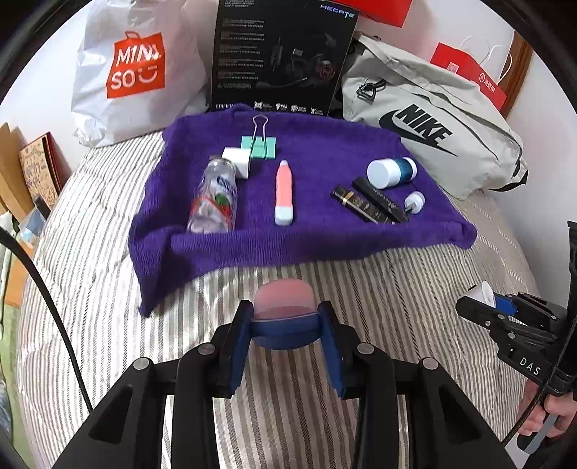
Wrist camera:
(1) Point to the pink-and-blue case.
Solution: column 283, row 307
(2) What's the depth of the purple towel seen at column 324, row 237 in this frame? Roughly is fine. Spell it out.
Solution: Sixteen centimetres
